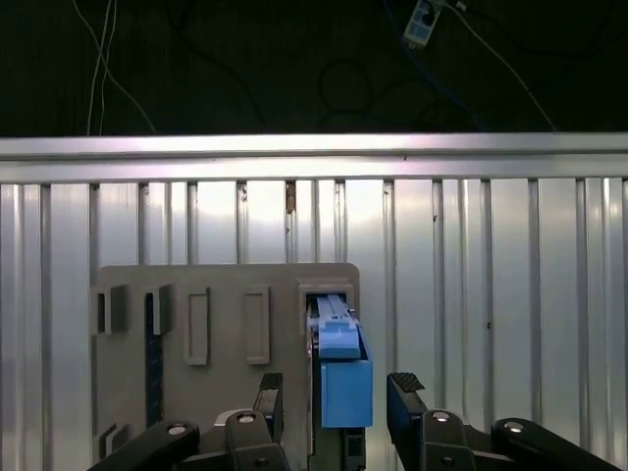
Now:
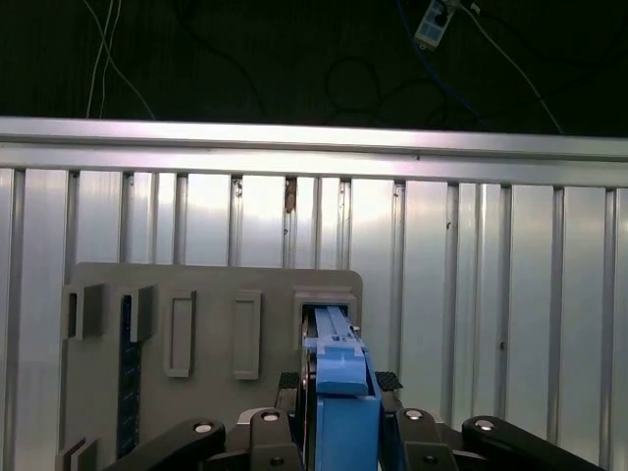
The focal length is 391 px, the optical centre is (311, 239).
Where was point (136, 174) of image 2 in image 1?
[151, 184]
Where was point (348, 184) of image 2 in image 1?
[343, 185]
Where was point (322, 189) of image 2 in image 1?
[319, 191]
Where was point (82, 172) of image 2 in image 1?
[102, 184]
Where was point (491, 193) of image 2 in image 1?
[472, 188]
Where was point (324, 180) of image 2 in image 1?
[320, 182]
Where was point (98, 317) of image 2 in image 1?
[123, 314]
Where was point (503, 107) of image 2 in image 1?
[493, 101]
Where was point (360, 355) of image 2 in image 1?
[354, 328]
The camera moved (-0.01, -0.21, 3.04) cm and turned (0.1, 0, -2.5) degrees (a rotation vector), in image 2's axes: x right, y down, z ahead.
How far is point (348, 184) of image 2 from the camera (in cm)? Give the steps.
In image 1: (343, 185)
Lens distortion: small
With the camera's turn undone = (343, 185) rotated by (-0.1, 0, 2.5) degrees = (345, 187)
Parallax in x = 345 - 348 = -3 px, too small to triangulate
Depth: about 28.9 cm
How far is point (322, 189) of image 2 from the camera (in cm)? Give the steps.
In image 1: (319, 191)
Lens distortion: small
With the camera's turn undone = (319, 191) rotated by (-0.1, 0, 2.5) degrees = (321, 192)
Parallax in y = 192 - 189 = 3 px, too small to triangulate
Depth: about 28.6 cm
